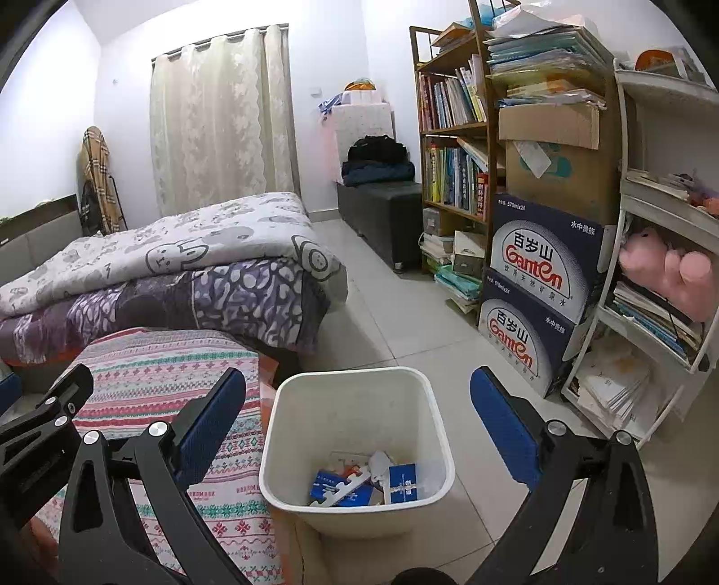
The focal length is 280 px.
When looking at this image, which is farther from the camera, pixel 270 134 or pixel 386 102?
pixel 270 134

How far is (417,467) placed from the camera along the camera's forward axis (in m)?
0.41

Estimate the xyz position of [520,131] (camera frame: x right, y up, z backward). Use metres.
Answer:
(0.401, 0.407, -0.517)

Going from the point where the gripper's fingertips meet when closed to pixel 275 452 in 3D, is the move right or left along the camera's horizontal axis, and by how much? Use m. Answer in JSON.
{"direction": "left", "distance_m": 0.112}

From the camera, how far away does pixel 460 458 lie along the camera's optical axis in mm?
509

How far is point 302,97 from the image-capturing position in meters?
2.06

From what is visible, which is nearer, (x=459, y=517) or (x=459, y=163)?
(x=459, y=517)

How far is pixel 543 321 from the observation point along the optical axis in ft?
1.94

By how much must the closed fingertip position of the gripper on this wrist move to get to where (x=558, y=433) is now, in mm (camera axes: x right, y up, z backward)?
(59, -5, 69)

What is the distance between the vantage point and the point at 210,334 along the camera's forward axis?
54.4 centimetres

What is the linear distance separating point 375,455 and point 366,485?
0.236 ft

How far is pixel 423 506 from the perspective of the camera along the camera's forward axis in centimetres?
22.2

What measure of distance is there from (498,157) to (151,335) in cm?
105.7

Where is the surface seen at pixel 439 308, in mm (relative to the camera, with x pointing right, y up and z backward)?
(317, -53, -1072)

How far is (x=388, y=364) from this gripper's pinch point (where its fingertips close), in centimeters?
71.2

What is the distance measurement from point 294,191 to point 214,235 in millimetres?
1931

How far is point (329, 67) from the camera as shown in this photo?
1.96m

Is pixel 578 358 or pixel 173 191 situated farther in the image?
pixel 173 191

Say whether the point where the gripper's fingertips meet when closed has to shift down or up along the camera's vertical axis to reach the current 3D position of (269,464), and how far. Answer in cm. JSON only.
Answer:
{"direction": "down", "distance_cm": 17.0}

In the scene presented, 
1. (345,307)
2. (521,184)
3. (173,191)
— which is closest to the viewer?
(521,184)

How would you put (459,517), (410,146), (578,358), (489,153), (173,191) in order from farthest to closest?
(173,191)
(410,146)
(489,153)
(578,358)
(459,517)

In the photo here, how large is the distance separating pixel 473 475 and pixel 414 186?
1396 millimetres

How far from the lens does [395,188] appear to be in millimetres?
1445

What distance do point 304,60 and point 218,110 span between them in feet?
3.07

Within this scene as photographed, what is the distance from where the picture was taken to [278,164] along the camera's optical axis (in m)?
2.27

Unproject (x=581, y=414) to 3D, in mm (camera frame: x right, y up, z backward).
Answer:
(597, -322, -514)

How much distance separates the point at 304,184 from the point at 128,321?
2.20 m
